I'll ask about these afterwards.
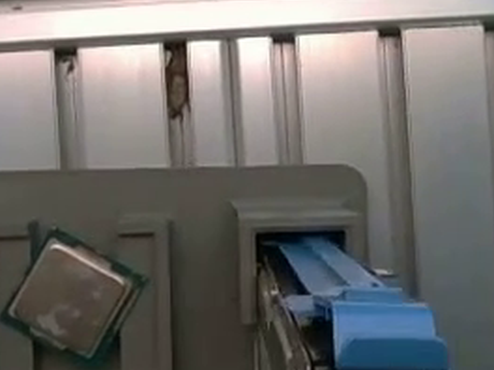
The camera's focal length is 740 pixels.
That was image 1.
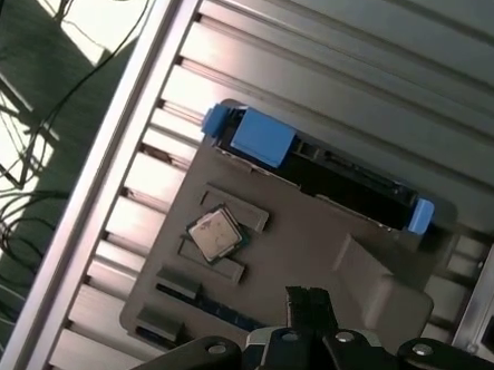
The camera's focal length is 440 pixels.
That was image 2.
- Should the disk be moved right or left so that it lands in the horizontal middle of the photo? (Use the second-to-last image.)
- Left
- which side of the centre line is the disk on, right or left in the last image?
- Right
